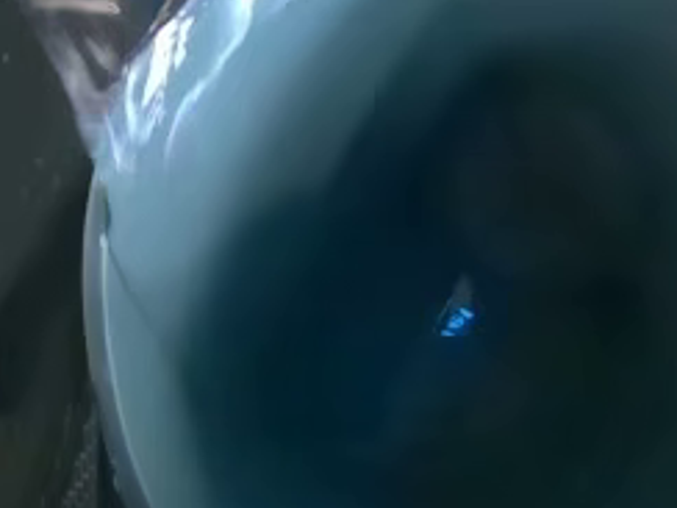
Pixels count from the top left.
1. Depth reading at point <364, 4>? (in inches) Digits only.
3.7
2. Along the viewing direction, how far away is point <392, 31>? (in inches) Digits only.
4.0
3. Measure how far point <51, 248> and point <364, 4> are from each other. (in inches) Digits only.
1.6
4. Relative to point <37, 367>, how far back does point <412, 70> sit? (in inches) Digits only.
1.0
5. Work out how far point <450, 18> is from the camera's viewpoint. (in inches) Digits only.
4.0
